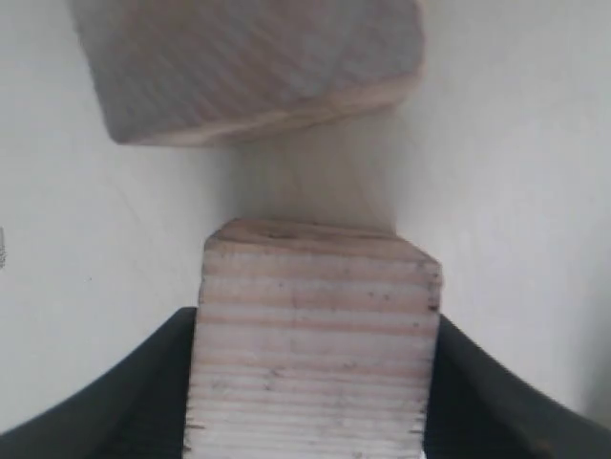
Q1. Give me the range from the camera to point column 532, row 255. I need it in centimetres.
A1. 14.0 cm

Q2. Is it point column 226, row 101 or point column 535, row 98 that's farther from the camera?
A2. point column 535, row 98

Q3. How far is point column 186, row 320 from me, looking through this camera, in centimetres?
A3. 10.6 cm

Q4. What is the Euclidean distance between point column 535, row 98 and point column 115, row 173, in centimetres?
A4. 12.7 cm

